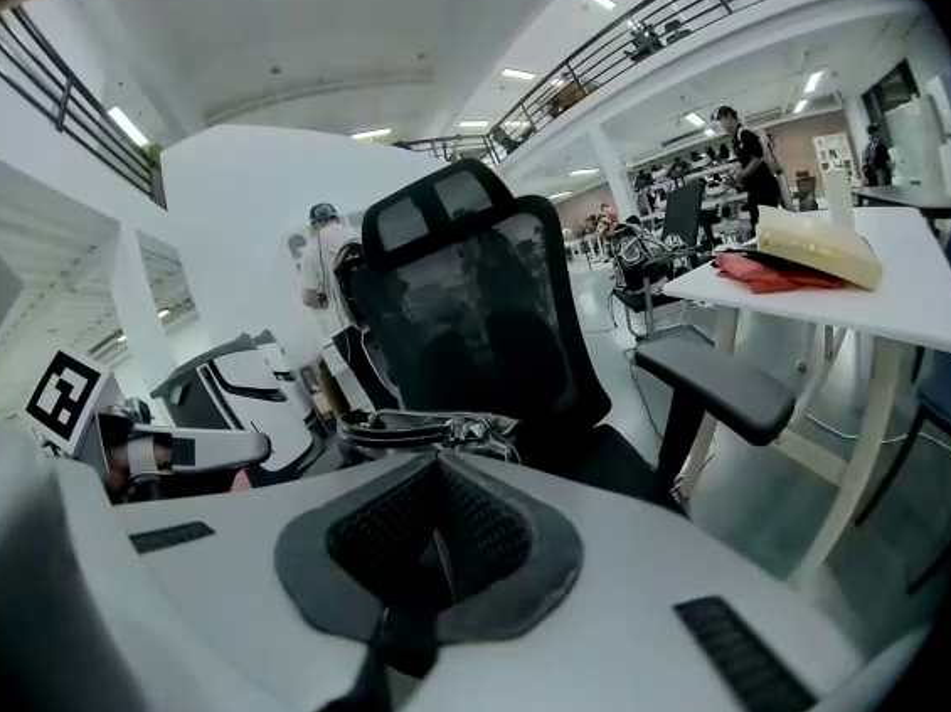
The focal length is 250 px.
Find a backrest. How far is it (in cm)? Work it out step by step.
Pixel: (462, 286)
Opposite edges: (373, 335), (568, 281)
Size in the image = √((568 − 373)² + (335 − 281)²) = 202 px
Actual size ≈ 45.7 cm
Distance = focal length × actual size ÷ size in the image = 250 × 45.7 ÷ 202 = 56.6 cm
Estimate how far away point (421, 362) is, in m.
0.58
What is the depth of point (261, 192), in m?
2.06
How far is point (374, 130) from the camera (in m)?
4.62
